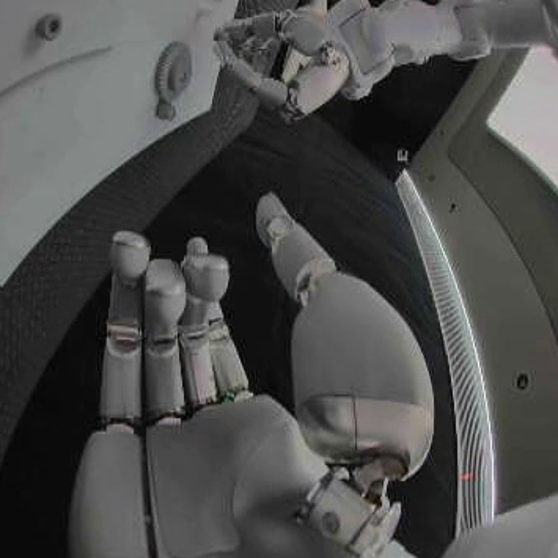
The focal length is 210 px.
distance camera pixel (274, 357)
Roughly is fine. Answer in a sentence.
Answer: Along the camera's viewing axis, pixel (274, 357) is 0.7 metres out.
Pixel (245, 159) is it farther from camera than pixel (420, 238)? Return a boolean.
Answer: False
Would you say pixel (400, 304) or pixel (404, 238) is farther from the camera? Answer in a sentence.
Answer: Between pixel (400, 304) and pixel (404, 238), the one lying at greater depth is pixel (404, 238).
